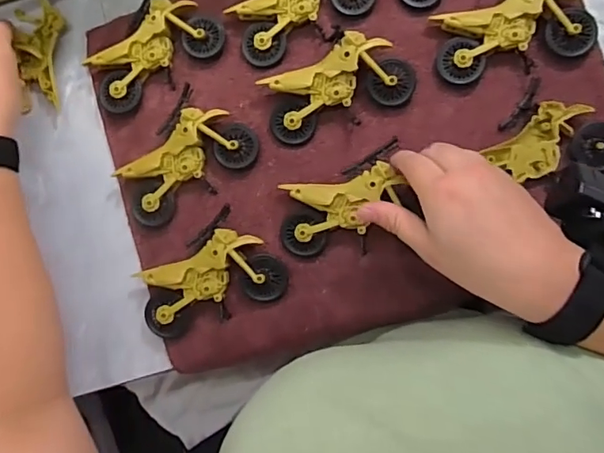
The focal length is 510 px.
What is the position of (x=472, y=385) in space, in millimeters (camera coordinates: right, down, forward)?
(98, 91, 301)

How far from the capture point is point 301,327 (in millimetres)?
411

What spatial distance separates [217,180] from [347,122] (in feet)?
0.39

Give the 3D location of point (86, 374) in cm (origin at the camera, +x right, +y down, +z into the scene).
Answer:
(-18.6, 12.8, 44.4)

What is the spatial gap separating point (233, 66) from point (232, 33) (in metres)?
0.03

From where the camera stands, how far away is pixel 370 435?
29.6 cm

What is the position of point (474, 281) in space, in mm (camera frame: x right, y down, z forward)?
(106, 34, 321)

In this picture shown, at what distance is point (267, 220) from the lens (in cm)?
42.3

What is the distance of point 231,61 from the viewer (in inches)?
16.96

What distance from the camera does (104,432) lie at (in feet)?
2.37

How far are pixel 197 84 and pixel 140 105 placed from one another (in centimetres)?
5.2

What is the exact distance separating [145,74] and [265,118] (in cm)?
11.0

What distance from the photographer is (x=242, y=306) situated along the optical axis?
0.42 meters

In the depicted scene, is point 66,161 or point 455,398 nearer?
point 455,398

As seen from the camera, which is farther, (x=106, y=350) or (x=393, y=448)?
(x=106, y=350)

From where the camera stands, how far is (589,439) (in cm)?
26.0

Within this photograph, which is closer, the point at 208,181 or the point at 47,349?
the point at 47,349

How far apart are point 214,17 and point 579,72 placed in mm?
298

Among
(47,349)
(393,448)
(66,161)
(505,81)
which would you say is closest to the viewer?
(393,448)

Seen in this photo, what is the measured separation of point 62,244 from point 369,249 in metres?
0.27

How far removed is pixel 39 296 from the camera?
367 mm

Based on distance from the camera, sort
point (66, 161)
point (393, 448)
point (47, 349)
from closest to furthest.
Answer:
1. point (393, 448)
2. point (47, 349)
3. point (66, 161)

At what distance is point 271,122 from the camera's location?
420mm
